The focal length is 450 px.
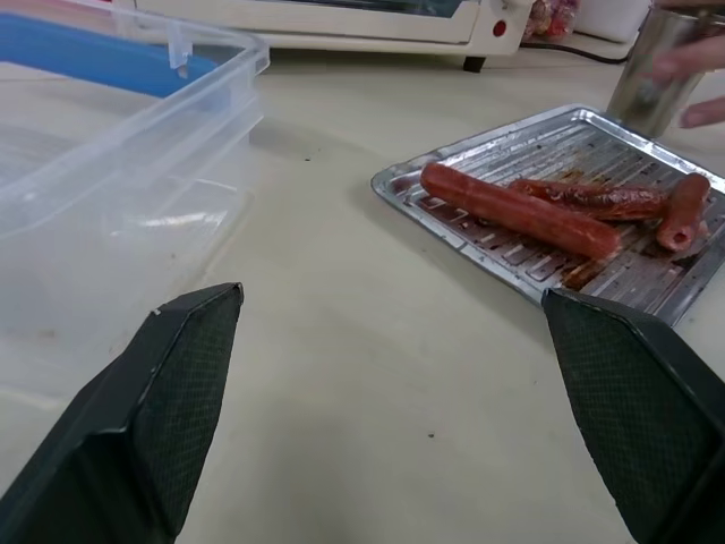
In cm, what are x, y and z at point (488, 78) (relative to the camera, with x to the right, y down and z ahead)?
(12.1, -18.4, 41.5)

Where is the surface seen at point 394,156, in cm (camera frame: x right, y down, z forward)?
(2.1, -6.9, 26.5)

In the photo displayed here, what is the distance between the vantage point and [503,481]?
0.126 m

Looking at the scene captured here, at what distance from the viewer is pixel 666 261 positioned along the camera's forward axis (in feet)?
0.714

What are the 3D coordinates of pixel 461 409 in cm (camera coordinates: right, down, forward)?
(3.3, 4.4, 14.2)

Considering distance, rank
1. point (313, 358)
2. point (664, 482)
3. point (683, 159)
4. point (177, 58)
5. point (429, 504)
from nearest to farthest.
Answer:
point (664, 482), point (429, 504), point (313, 358), point (177, 58), point (683, 159)

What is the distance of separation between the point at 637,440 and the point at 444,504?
65mm

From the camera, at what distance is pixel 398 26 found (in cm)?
33.8

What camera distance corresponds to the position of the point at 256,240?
0.627 ft

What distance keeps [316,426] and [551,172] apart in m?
0.222

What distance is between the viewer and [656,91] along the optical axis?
34.3cm

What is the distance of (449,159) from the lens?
26.5 cm

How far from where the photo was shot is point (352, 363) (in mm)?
151

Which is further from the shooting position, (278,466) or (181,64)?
(181,64)

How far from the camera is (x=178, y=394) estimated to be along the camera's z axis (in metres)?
0.068

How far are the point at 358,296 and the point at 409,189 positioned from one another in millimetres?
86

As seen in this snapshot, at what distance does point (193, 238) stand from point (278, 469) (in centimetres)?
10.5

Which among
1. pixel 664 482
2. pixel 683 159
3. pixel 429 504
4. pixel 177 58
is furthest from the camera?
pixel 683 159

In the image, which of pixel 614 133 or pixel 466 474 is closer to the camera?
pixel 466 474

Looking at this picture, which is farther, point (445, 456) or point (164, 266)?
point (164, 266)

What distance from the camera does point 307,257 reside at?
188 millimetres

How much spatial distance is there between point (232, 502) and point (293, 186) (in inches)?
6.03

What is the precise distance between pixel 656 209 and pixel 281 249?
0.199 m
